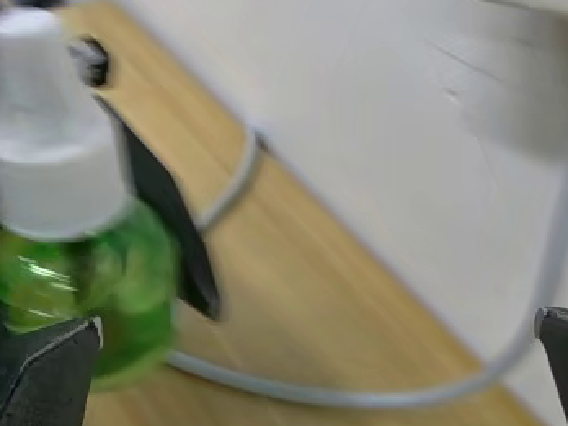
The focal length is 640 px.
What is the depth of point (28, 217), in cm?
13.4
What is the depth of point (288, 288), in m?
0.361
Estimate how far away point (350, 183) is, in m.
0.382
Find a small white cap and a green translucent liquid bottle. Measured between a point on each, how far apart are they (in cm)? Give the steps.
Small white cap: at (51, 149), depth ~ 12.8 cm
Green translucent liquid bottle: at (116, 275), depth ~ 14.3 cm
Gap in the image plane ~ 2.7 cm
Depth gap = 14.3 - 12.8 = 1.5 cm
Straight-line distance = sqrt(gap in the image plane**2 + depth gap**2) = sqrt(2.7**2 + 1.5**2) = 3.1 cm
